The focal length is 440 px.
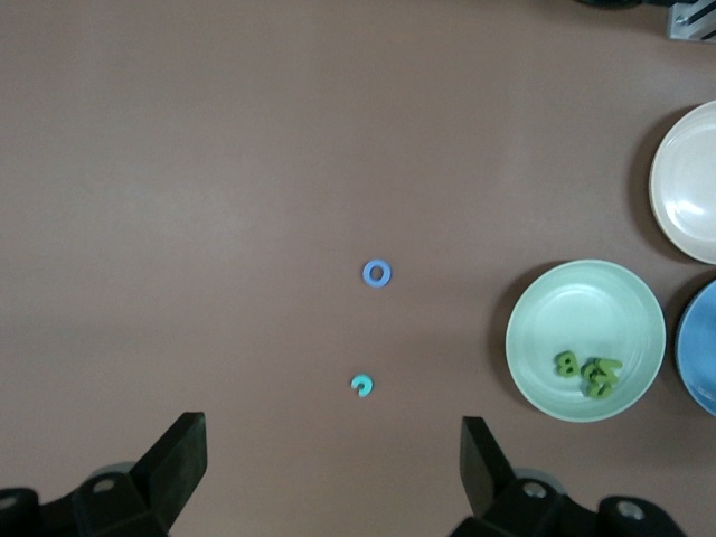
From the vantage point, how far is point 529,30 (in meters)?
0.52

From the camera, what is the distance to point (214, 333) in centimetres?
52.6

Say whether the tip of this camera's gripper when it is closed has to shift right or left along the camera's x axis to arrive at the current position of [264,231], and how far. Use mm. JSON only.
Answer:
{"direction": "left", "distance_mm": 106}

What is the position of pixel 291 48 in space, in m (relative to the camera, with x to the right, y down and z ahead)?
(-0.082, -0.264, 0.507)

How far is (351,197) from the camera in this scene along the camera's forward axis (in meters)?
0.52

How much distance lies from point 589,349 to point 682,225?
0.19 metres

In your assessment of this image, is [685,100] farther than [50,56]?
Yes

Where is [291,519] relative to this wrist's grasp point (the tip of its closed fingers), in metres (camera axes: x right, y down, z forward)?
(-0.078, 0.250, 0.381)

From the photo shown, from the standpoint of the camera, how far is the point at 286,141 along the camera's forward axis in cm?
51.4

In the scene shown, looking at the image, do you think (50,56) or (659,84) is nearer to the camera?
(50,56)

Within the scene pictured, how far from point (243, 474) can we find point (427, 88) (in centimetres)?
52.5

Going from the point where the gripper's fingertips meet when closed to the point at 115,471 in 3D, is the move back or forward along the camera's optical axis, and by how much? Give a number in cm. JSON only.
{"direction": "back", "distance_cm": 5.5}

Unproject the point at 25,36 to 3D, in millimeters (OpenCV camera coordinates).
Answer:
(-385, -271, 494)

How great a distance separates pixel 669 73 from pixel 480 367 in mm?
430

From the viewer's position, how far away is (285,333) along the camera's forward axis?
0.53m

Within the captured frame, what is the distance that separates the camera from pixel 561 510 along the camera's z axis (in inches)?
3.89

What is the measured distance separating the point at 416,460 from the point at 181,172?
0.46 m

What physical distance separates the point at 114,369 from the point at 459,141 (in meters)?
0.50

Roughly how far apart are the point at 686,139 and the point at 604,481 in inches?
17.48

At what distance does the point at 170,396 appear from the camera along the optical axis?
1.734ft

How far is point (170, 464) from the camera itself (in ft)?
0.40

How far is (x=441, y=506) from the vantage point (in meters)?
0.55

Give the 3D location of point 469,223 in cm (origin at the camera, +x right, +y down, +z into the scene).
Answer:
(13.2, -6.1, 53.0)

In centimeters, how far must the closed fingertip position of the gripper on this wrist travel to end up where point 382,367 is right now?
37.9
